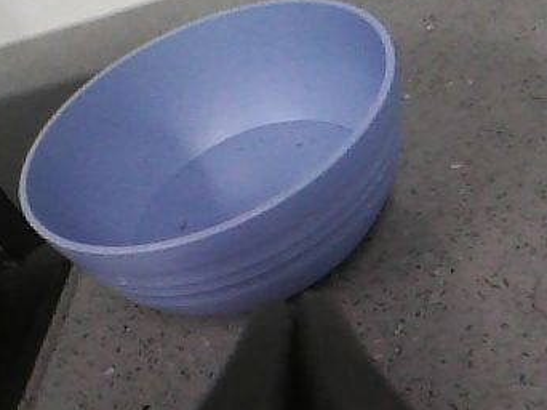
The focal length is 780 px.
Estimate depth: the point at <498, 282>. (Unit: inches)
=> 10.9 in
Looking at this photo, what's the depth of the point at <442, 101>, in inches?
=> 14.2 in
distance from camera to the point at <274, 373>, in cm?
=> 9.1 cm
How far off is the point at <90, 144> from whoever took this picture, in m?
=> 0.330 m
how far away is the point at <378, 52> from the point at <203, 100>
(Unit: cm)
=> 9.7 cm
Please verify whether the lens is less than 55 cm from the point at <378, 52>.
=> Yep
